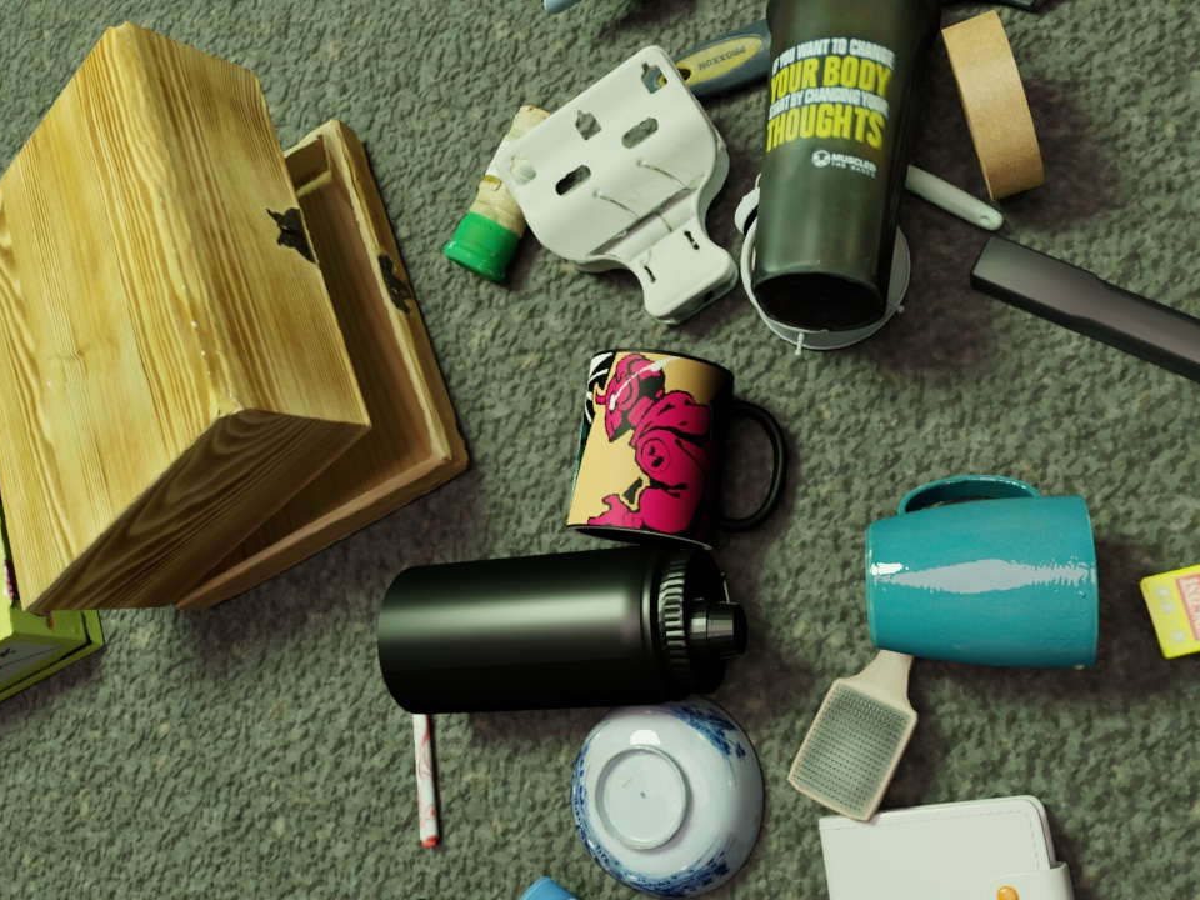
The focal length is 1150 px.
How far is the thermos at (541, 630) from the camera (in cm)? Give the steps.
Edge pixels: (378, 644), (746, 618)
Real size across the view ≈ 20.4 cm
Apparent size = √((746 − 378)² + (644 − 618)²) = 369 px
Depth = focal length × real size ÷ apparent size = 1150 × 20.4 ÷ 369 = 63.6 cm
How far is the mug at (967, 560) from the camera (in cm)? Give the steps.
Edge pixels: (866, 571), (1096, 571)
Real size across the view ≈ 11.5 cm
Apparent size = 1096 − 866 = 230 px
Depth = focal length × real size ÷ apparent size = 1150 × 11.5 ÷ 230 = 57.5 cm
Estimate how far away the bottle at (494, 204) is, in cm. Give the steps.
Edge pixels: (549, 113), (467, 270)
Real size across the view ≈ 11.4 cm
Apparent size = √((549 − 467)² + (270 − 113)²) = 177 px
Depth = focal length × real size ÷ apparent size = 1150 × 11.4 ÷ 177 = 74.1 cm
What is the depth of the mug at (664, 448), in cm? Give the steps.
Edge pixels: (578, 452), (788, 452)
Real size across the view ≈ 11.8 cm
Apparent size = 788 − 578 = 210 px
Depth = focal length × real size ÷ apparent size = 1150 × 11.8 ÷ 210 = 64.6 cm
